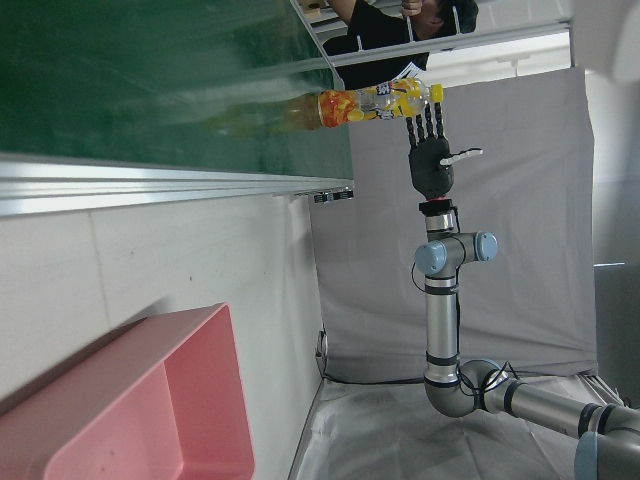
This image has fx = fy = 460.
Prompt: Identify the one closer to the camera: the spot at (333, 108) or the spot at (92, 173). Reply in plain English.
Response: The closer one is the spot at (92, 173).

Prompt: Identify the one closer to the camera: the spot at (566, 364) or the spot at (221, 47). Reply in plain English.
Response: The closer one is the spot at (221, 47).

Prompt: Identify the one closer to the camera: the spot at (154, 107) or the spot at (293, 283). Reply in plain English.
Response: The closer one is the spot at (154, 107).

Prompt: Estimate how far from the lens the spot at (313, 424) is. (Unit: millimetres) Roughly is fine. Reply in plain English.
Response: I'd say 1313 millimeters.

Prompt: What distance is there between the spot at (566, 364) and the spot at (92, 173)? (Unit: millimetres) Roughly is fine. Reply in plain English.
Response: Somewhere around 1711 millimeters.

